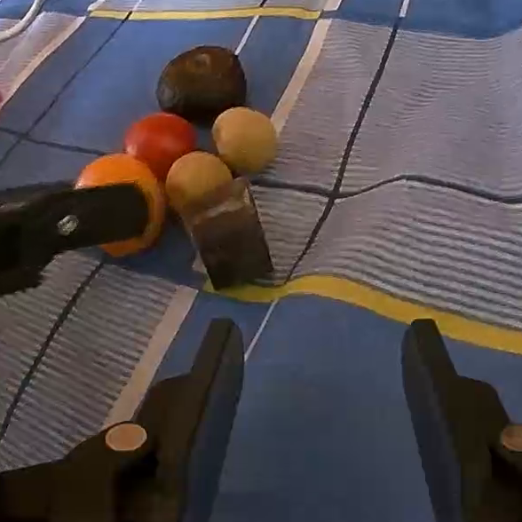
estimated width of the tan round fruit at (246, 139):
2.4 cm
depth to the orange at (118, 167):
19.2 cm
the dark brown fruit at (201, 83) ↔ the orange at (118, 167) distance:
6.1 cm
